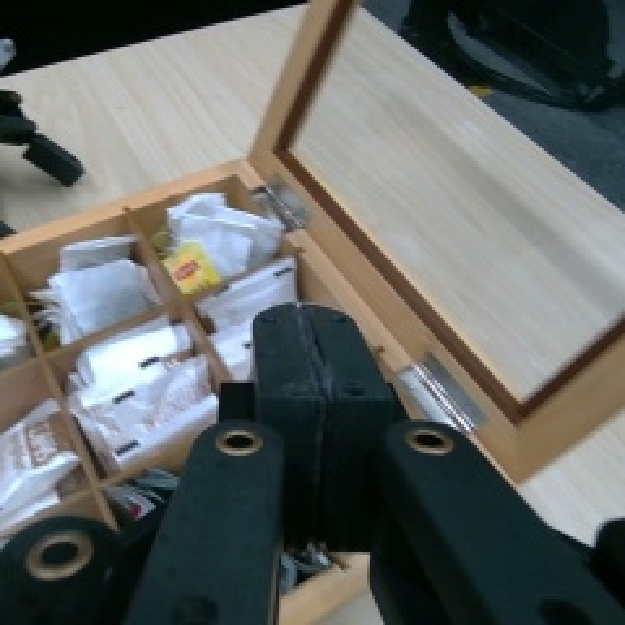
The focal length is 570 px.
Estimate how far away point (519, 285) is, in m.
0.23
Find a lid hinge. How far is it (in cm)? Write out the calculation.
Position in the image: (428, 384)
Edge pixels: (412, 365), (468, 430)
Span in pixels = sqrt((468 - 412)**2 + (430 - 365)**2) = 86 px
True span ~ 3.7 cm
Depth = focal length * true span / span in pixels = 570 * 3.7 / 86 = 24.5 cm
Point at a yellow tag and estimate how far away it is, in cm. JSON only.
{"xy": [191, 266], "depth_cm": 30.5}
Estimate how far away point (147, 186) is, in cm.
43.1
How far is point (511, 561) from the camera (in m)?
0.05
